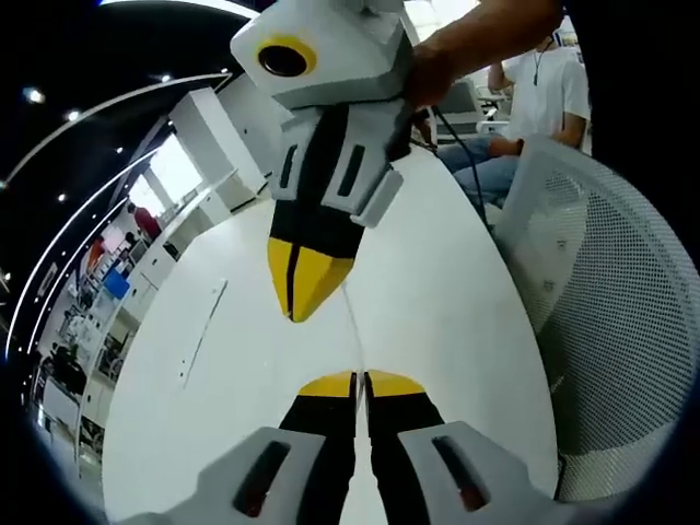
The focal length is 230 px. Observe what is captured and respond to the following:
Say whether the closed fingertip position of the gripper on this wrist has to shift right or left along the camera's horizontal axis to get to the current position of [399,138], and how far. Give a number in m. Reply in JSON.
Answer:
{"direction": "right", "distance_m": 0.025}

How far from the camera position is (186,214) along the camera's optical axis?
231.1cm

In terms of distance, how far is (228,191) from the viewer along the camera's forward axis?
3488 mm

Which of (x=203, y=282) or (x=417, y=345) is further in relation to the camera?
(x=203, y=282)

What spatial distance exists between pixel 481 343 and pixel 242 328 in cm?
38.8

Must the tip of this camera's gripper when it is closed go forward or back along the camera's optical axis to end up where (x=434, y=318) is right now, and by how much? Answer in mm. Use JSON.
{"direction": "forward", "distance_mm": 139}

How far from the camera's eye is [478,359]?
206 millimetres

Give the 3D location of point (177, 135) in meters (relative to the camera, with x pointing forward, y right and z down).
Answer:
(2.980, -3.495, -2.512)

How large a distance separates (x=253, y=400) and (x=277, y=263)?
25.9cm

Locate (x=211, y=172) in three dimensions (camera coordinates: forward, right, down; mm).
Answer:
(3563, -2767, -1743)

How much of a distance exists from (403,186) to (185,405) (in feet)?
2.200

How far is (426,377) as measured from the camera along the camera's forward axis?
21.7 cm

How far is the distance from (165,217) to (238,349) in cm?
492.2

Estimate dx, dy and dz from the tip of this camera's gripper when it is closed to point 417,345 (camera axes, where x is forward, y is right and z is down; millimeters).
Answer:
(124, 74, 45)

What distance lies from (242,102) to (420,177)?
4.889 meters

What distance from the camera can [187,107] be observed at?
8.683ft

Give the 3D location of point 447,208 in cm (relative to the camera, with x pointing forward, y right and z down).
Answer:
(39.8, 17.2, -10.1)

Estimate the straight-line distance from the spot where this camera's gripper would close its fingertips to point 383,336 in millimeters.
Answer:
160

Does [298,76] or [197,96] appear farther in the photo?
[197,96]

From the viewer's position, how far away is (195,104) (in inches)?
103.09

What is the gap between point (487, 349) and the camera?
20.8 cm

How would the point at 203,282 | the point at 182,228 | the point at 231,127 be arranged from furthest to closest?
the point at 231,127
the point at 182,228
the point at 203,282

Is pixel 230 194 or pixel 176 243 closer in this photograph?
pixel 176 243

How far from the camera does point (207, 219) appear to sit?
8.448ft

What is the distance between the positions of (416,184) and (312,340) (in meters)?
0.405

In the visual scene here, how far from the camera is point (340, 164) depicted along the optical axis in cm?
11.1

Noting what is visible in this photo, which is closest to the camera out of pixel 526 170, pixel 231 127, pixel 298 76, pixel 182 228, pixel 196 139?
pixel 298 76
